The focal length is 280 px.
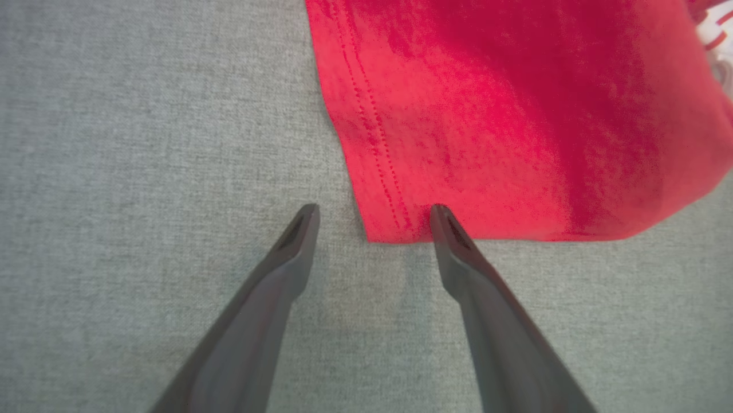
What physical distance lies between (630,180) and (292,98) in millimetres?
131

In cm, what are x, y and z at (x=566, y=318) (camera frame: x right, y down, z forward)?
(9.1, 5.5, 12.4)

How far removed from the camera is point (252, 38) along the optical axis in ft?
0.377

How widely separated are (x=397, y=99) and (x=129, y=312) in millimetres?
130

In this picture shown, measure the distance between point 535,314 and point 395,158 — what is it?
9.3 cm

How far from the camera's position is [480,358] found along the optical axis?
67 millimetres

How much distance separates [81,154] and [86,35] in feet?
0.163

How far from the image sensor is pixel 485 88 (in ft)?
0.374

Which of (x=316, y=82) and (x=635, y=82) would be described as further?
(x=316, y=82)

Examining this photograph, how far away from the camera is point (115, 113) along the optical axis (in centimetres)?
10.3

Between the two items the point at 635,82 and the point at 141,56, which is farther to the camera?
the point at 141,56

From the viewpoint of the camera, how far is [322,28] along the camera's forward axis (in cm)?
11.7

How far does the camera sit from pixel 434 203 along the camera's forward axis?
4.47 inches

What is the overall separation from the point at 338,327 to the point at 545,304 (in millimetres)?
92

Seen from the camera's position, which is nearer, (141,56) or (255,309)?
(255,309)

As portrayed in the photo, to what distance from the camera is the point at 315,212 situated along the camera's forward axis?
3.82 inches

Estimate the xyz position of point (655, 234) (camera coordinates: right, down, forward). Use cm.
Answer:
(14.6, 1.9, 13.5)

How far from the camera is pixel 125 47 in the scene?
107 mm

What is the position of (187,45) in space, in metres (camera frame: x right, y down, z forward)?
(-0.073, -0.062, 0.111)

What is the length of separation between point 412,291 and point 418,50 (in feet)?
0.327

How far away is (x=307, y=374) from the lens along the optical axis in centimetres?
10.8
